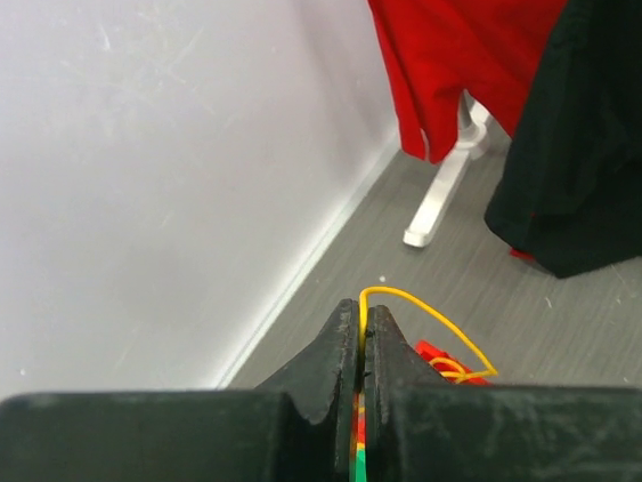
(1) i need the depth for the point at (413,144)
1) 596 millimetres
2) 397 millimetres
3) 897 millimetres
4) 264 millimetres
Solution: 1
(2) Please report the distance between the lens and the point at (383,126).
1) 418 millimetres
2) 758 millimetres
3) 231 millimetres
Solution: 2
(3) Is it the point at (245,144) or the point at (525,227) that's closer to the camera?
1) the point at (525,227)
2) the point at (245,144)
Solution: 1
